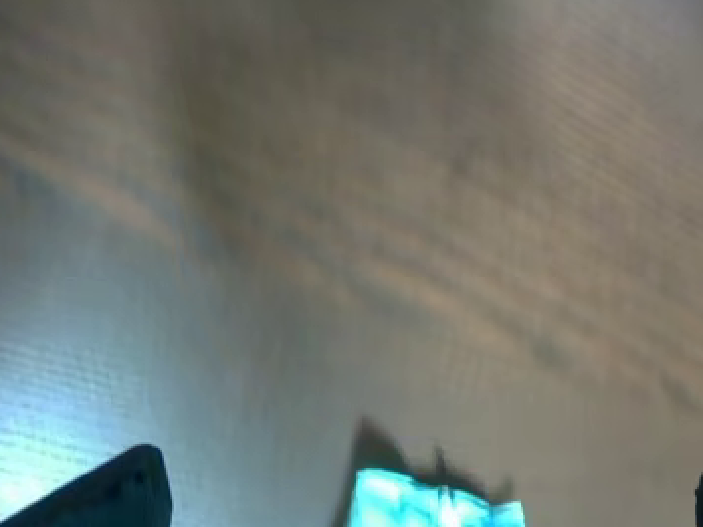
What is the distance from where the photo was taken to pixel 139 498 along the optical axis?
3.73 inches

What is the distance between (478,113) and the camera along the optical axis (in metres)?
0.284

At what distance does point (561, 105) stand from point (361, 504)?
199 mm

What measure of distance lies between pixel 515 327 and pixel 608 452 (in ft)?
0.278

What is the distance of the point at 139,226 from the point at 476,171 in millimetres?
141

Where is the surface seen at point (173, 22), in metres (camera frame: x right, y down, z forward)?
(-0.066, -0.091, 0.251)

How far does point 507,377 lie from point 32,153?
21.3cm

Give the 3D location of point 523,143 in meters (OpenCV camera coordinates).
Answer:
(0.080, -0.056, 0.291)

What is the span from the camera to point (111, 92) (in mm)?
247

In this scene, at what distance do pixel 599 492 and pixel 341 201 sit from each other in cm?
19.3

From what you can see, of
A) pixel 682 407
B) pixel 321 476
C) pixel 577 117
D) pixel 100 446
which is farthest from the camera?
pixel 682 407

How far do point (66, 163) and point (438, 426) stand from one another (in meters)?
0.183

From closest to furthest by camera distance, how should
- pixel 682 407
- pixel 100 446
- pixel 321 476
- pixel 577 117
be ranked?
pixel 100 446, pixel 321 476, pixel 577 117, pixel 682 407

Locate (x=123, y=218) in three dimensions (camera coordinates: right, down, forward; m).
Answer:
(-0.083, -0.017, 0.249)

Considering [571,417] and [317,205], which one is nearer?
[317,205]

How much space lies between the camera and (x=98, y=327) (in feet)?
0.816

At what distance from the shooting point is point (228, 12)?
10.06 inches

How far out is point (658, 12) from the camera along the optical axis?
30.8 cm

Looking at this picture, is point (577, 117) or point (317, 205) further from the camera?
point (577, 117)

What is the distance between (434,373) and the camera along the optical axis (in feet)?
0.931

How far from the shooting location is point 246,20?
0.845ft

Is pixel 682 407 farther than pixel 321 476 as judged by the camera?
Yes

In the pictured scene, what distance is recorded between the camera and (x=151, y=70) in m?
0.250
